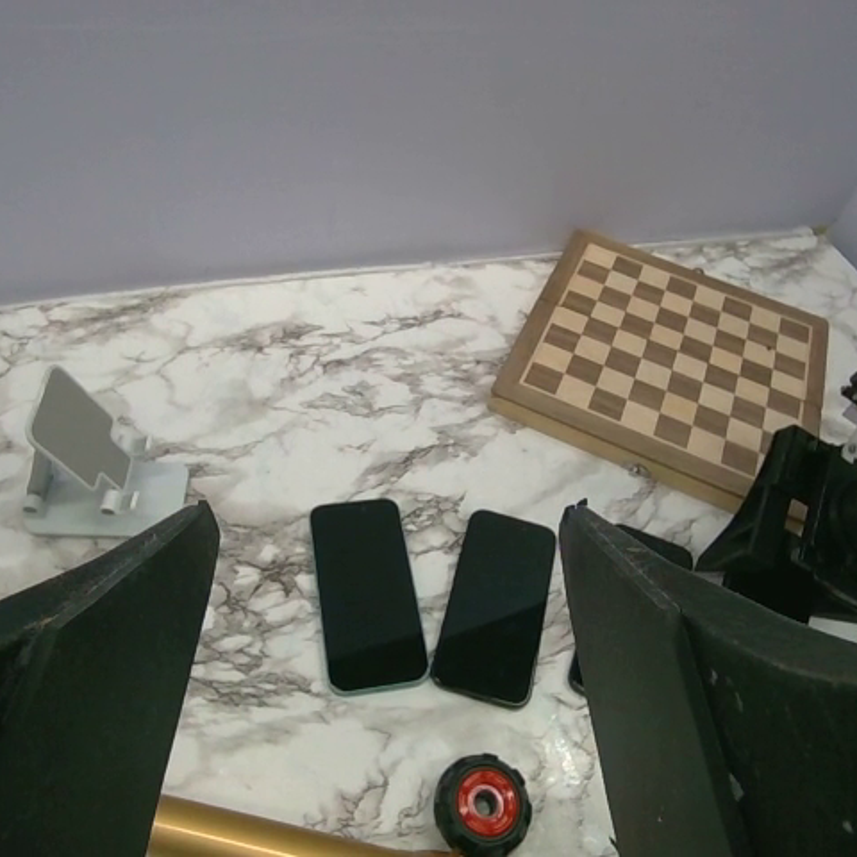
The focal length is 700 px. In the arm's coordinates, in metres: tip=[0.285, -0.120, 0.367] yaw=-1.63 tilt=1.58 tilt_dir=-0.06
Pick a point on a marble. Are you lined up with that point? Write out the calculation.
Marble: at (436, 506)
Spot straight below the gripper: (334, 843)
Offset right in the image ≈ 0.065 m
Offset up in the image ≈ 0.242 m
Image right, in the arm's axes = (cos(yaw), sin(yaw)) = (cos(-1.63), sin(-1.63)) = (-0.059, -0.998)
Image up, in the arm's axes = (-sin(yaw), cos(yaw)) = (0.998, -0.059)
Move = offset right · image right + offset up · image up = 0.065 · (-0.059, -0.998) + 0.242 · (0.998, -0.059) = (0.238, -0.079) m
Goal = tip + move = (0.285, -0.120) + (0.238, -0.079) = (0.523, -0.199) m
Length of the move = √(0.238² + (-0.079)²) = 0.251 m
Lined up (within 0.02 m)? 0.251 ≥ 0.02, so no
